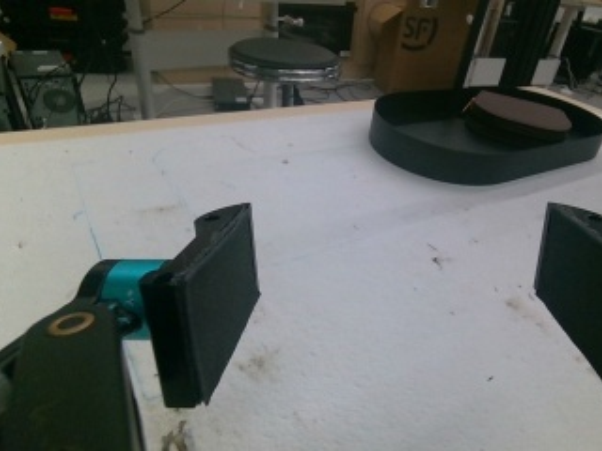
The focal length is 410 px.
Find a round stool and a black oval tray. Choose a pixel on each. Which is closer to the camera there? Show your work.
Round stool: at (273, 61), depth ≈ 105.9 cm
Black oval tray: at (439, 158), depth ≈ 33.6 cm
Comparison: 33.6 < 105.9
Closer to the camera: black oval tray
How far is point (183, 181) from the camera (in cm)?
29.1
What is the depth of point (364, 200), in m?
0.303
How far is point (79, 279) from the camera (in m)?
0.203
